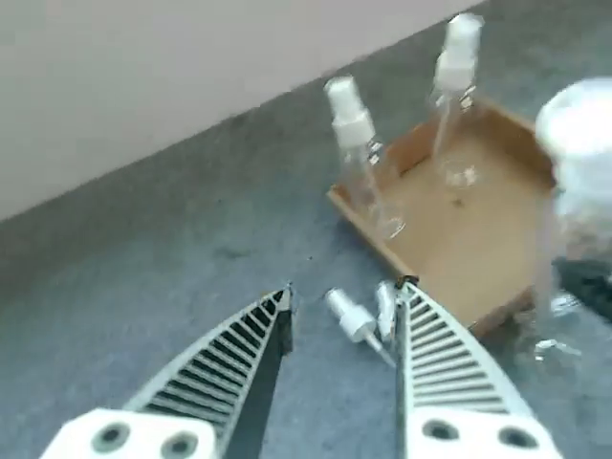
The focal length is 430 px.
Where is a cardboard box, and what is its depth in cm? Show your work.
Position in the image: (466, 241)
Edges: (408, 132), (529, 298)
Apparent size = √((529 − 408)² + (298 − 132)²) = 205 px
Physical size ≈ 16.3 cm
Distance from the camera = focal length × physical size / apparent size = 430 × 16.3 / 205 = 34.2 cm
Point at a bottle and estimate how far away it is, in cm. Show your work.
Position in the image: (368, 171)
Edges: (341, 168), (384, 147)
Apparent size = √((384 − 341)² + (168 − 147)²) = 48 px
Physical size ≈ 3.3 cm
Distance from the camera = focal length × physical size / apparent size = 430 × 3.3 / 48 = 29.6 cm
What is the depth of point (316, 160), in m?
0.421
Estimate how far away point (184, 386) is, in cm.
9.2
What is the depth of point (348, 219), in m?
0.329
